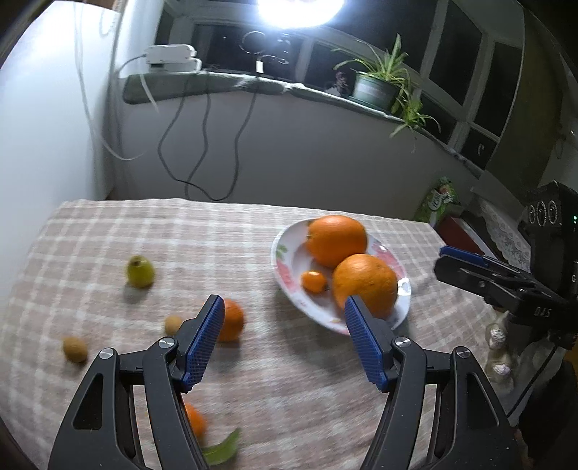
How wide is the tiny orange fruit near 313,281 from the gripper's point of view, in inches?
roughly 1.1 inches
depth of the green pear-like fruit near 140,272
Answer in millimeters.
roughly 191 millimeters
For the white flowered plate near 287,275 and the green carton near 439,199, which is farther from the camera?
the green carton
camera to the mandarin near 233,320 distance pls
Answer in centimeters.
roughly 17.2 centimeters
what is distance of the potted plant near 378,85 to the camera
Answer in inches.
roughly 20.9 inches
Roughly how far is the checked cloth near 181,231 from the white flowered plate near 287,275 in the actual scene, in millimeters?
roughly 155 millimeters
